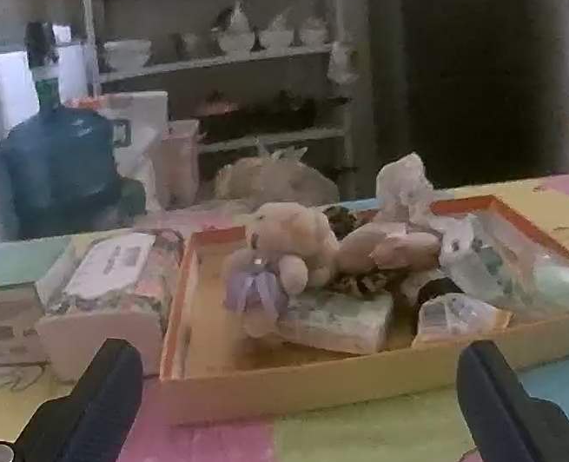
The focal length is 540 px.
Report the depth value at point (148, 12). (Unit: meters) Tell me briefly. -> The distance from the camera to point (148, 12) is 2.16 m.
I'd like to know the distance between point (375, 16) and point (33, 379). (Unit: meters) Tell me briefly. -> The distance from point (375, 16) to point (33, 379) is 2.15 m.
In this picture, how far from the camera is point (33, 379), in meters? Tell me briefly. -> Relative to the camera, point (33, 379) sits at a depth of 0.35 m.
